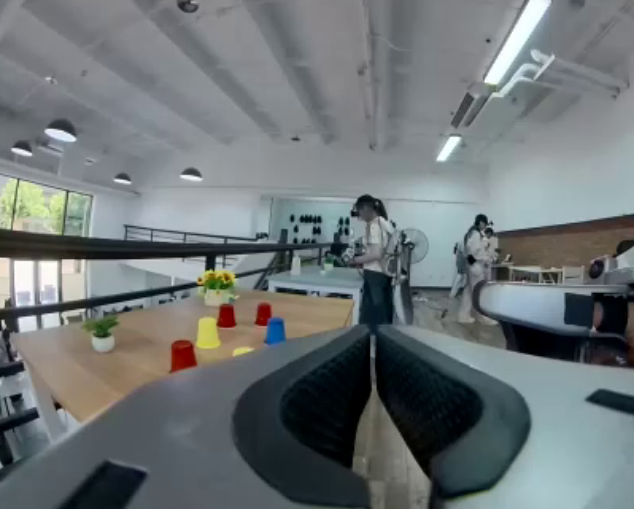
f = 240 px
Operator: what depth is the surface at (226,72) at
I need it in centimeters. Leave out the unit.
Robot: 341.3
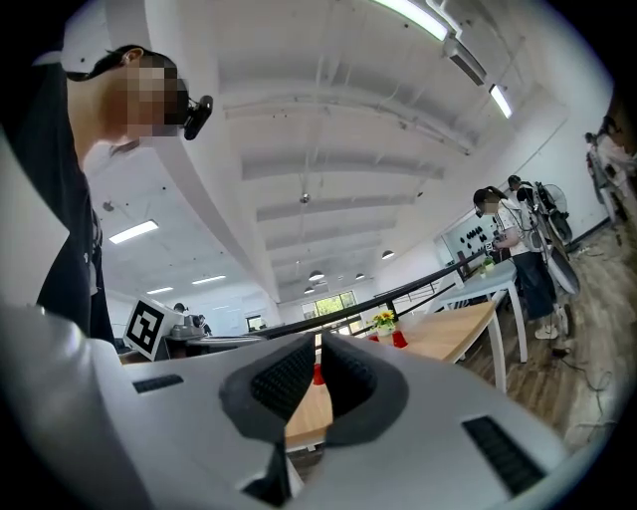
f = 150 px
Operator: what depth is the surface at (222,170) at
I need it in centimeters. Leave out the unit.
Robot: 144.0
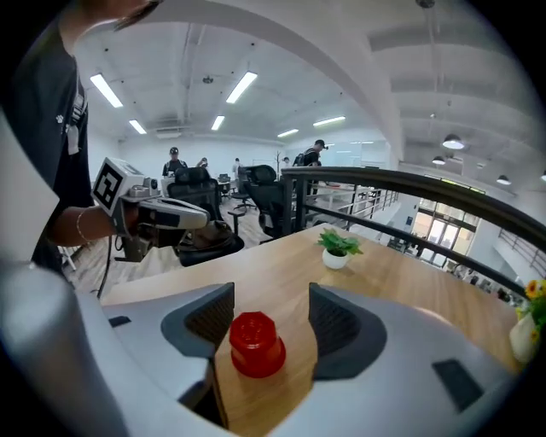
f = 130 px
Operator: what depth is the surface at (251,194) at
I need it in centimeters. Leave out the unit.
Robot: 125.2
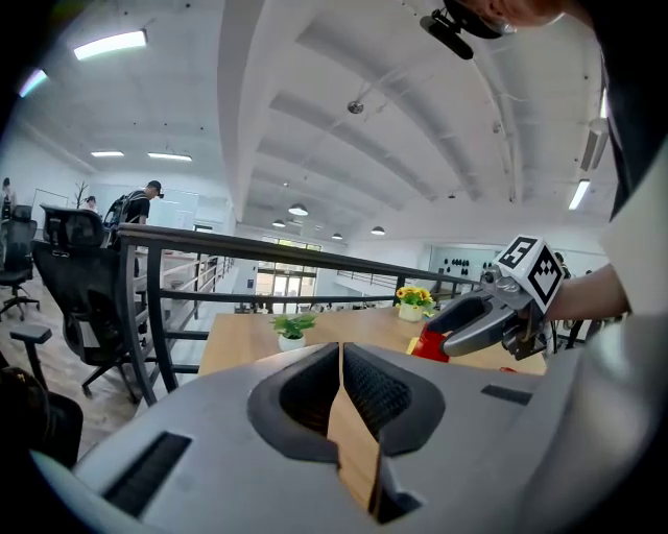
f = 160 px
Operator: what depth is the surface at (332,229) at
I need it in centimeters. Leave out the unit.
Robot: 670.2
